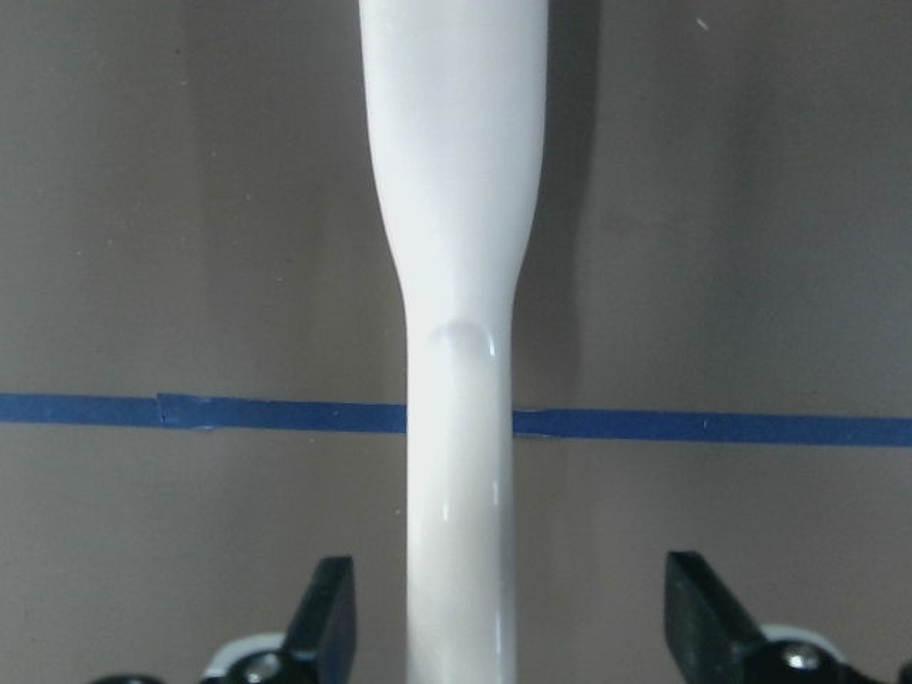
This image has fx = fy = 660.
Question: What distance lies between the white brush and the tips of the gripper?
A. 2.3 centimetres
B. 6.8 centimetres
C. 11.8 centimetres
D. 3.9 centimetres
Answer: C

